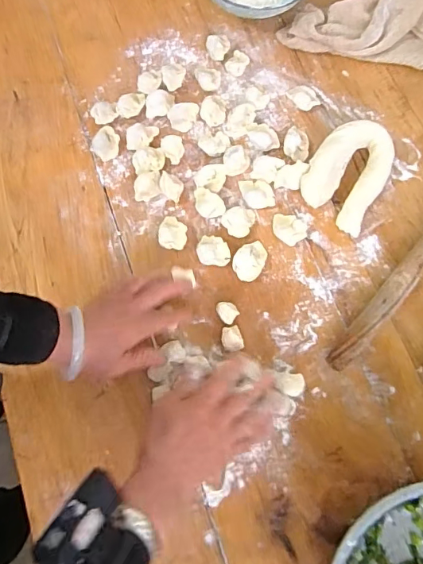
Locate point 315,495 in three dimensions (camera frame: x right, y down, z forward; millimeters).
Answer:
(108, 210, 540)

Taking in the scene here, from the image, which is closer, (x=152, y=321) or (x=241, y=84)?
(x=152, y=321)

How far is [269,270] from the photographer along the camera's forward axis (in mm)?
573

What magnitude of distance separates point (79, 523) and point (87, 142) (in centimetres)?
43.3

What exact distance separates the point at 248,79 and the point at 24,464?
21.67 inches

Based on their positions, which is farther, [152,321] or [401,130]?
[401,130]

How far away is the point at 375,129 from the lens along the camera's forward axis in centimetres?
56.4

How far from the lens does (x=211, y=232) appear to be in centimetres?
58.1

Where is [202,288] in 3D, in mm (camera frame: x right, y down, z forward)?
(-12, -2, 570)

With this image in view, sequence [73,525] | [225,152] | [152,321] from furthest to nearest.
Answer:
1. [225,152]
2. [152,321]
3. [73,525]

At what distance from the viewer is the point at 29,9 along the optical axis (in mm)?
635

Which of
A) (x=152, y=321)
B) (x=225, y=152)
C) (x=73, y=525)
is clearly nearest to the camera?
(x=73, y=525)

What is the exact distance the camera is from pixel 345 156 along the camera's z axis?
0.568 metres

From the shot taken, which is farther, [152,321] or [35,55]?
[35,55]

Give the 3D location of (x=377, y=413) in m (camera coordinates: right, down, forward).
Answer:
(0.183, 0.133, 0.552)

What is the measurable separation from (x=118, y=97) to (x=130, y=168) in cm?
11.0

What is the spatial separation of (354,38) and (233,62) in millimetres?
171

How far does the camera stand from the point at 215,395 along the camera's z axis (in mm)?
513

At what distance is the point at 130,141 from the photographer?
1.915 feet

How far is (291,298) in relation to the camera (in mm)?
570

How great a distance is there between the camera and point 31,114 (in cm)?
60.1

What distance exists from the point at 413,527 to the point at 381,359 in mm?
161

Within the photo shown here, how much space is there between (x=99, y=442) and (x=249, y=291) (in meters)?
0.236
